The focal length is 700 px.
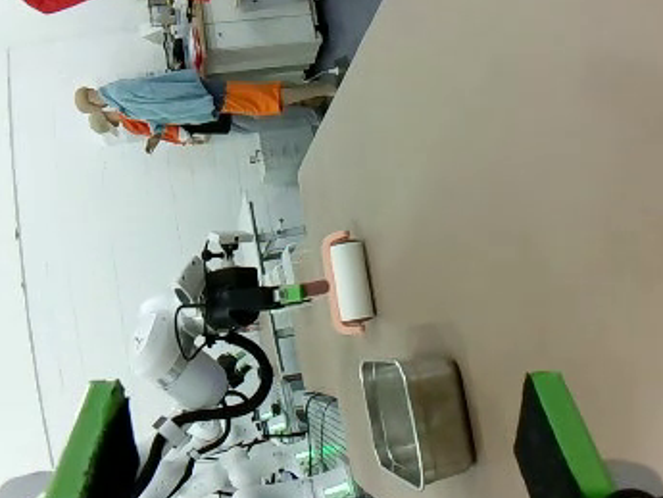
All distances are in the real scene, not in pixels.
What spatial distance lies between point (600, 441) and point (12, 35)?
188.03 inches

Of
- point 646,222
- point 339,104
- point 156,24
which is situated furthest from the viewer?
point 156,24

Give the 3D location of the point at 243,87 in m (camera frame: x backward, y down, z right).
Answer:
(-4.204, -0.995, -0.548)

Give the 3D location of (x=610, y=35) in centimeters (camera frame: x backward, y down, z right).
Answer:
(-33.1, -11.0, 14.5)

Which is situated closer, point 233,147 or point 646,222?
point 646,222

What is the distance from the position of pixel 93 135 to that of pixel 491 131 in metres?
4.46

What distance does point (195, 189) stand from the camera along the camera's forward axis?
470.6 cm

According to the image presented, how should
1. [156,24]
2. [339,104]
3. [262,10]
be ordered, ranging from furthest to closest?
[156,24] > [262,10] > [339,104]

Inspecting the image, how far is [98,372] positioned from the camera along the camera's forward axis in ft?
14.27

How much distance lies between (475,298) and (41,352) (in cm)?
424.7

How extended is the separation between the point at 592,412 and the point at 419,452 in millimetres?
223

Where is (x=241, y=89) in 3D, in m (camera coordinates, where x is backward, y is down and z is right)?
(-4.205, -0.983, -0.560)

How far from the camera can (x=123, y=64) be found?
183.60 inches

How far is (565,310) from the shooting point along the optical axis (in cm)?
42.7

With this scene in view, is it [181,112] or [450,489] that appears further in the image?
[181,112]

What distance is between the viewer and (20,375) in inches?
164.45

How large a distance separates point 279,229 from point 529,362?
434.1 centimetres

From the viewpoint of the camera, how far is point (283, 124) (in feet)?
16.07

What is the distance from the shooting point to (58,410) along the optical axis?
423.3 centimetres

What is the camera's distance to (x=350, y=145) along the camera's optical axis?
89.7 centimetres

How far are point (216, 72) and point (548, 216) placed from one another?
403.9 centimetres

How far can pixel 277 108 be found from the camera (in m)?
4.23
